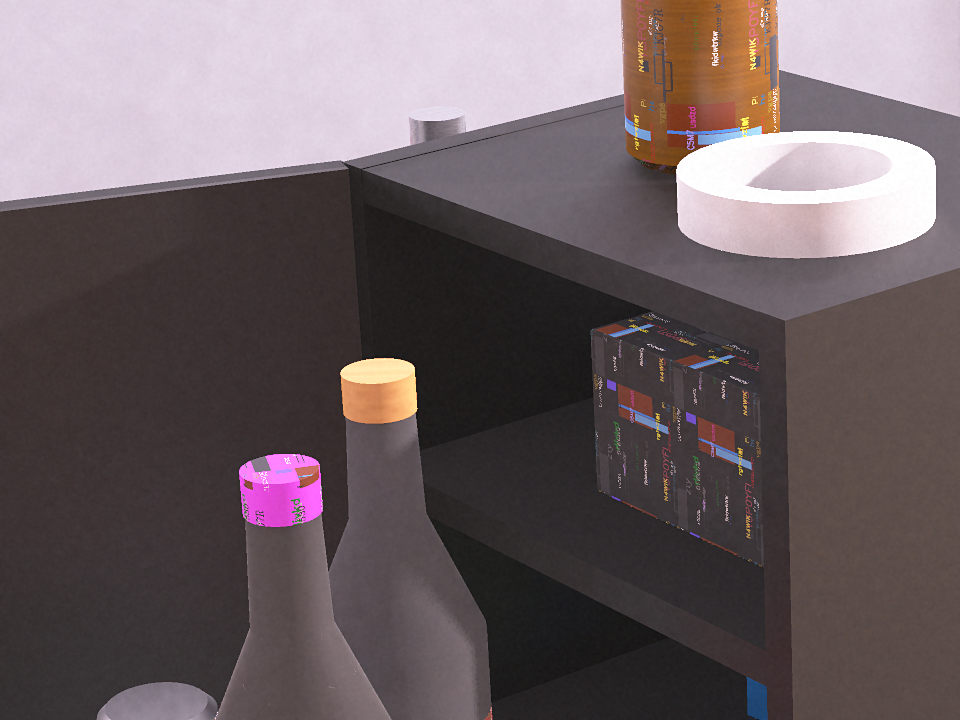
> Pixel (808, 71) — depth in m? Round it. Tell me briefly.
It's about 3.8 meters away.
> please estimate depth for pixel (694, 711)
Answer in m. Round it. Tell me briefly.
About 1.5 meters from the camera.
> is pixel (407, 82) behind pixel (883, 492) depth-wise
yes
> Pixel (235, 541) — depth in m? Round it. Tell me briefly.
About 1.5 meters.
> For this image, determine the depth of pixel (112, 517). Answer in m. Round it. Tell me briefly.
Somewhere near 1.5 meters.
